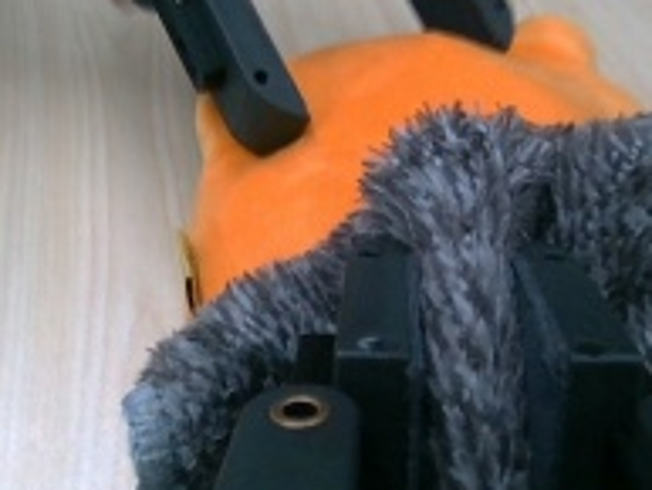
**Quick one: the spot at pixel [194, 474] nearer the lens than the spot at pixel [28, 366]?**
Yes

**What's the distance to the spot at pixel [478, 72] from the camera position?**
0.133 metres

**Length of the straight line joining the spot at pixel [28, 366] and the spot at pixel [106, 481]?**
0.045 metres

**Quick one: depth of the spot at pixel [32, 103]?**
0.298 metres

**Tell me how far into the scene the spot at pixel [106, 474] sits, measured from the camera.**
0.199 metres

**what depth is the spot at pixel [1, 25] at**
0.331 metres

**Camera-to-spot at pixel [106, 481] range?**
0.197 metres

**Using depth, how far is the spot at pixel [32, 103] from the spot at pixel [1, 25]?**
0.059 metres

